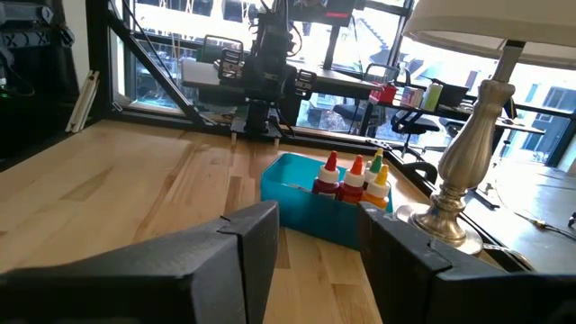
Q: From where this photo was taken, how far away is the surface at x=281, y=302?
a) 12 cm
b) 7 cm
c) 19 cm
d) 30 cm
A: d
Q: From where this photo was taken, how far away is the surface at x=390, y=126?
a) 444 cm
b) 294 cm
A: b
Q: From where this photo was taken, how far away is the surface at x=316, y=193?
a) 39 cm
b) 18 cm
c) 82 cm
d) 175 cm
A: a
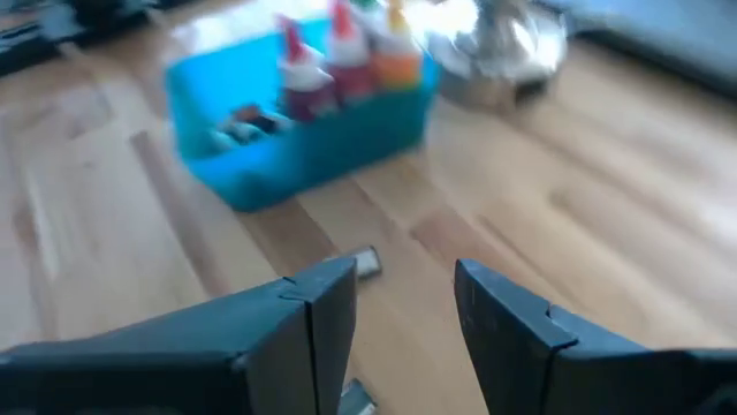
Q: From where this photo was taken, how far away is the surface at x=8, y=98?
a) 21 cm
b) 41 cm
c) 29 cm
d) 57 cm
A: b
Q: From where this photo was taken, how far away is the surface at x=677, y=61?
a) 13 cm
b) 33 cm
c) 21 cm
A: b
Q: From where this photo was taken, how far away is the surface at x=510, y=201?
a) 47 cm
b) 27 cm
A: b
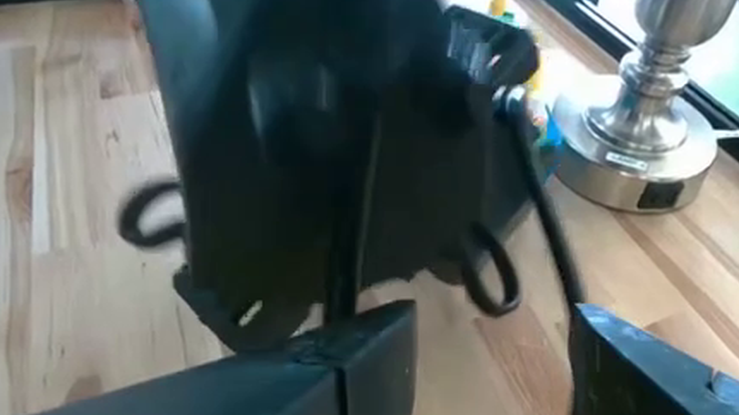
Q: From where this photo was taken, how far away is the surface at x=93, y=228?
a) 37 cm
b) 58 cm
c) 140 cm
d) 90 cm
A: a
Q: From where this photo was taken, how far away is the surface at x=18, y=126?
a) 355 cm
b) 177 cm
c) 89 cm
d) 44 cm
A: d
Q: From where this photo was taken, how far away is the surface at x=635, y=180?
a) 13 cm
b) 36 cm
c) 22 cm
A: b
